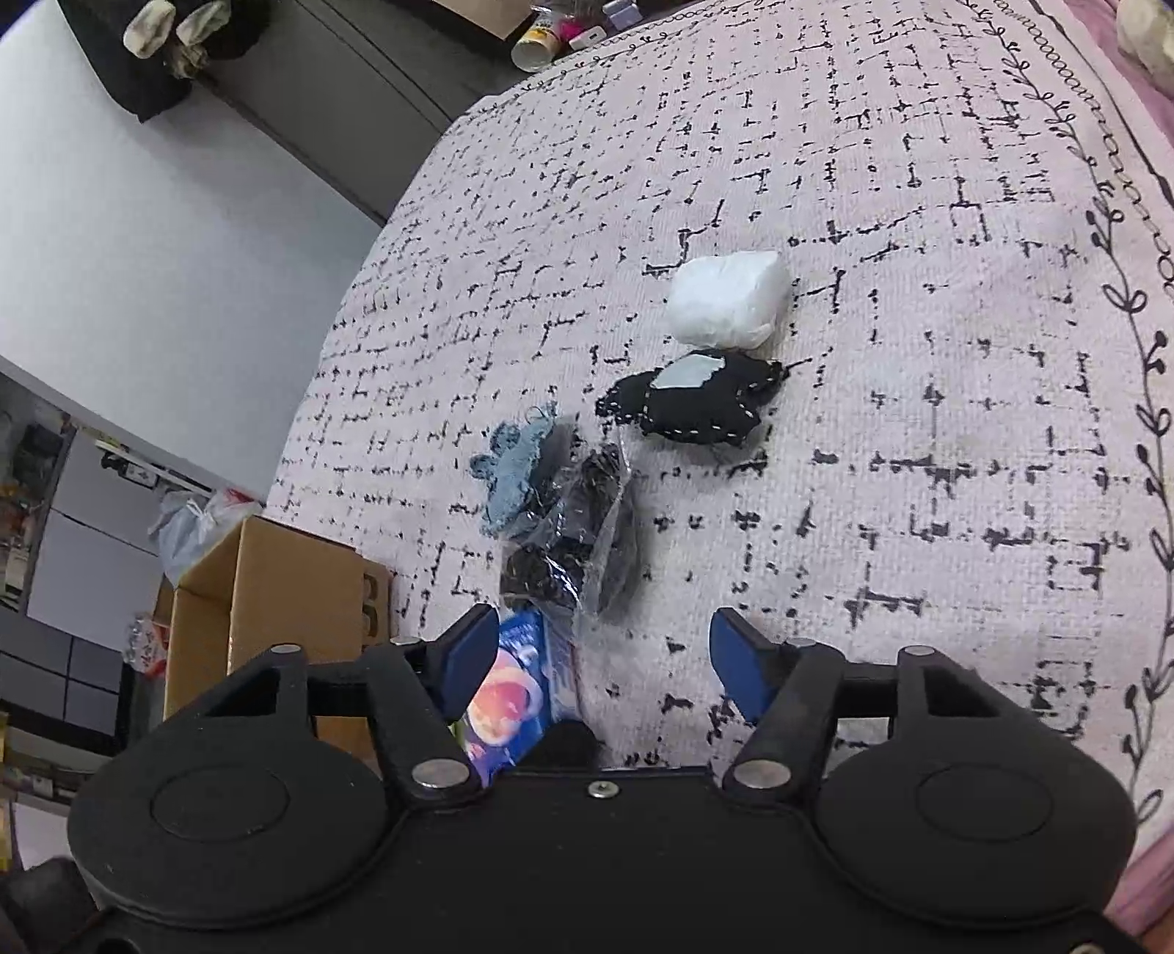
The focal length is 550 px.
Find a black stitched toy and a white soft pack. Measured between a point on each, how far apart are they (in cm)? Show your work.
Black stitched toy: at (698, 403), depth ≈ 18.0 cm
White soft pack: at (731, 297), depth ≈ 19.4 cm
Difference in the image plane ≈ 4.6 cm
Depth difference = 19.4 - 18.0 = 1.4 cm
Straight-line distance = sqrt(difference in the image plane^2 + depth difference^2) = sqrt(4.6^2 + 1.4^2) = 4.8 cm
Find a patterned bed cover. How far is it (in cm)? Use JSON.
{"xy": [918, 477], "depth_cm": 15.1}
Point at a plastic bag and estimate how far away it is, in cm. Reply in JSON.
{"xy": [191, 521], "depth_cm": 120.6}
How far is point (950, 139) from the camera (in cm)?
17.9
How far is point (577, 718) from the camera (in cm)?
18.5
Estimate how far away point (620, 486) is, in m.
0.196
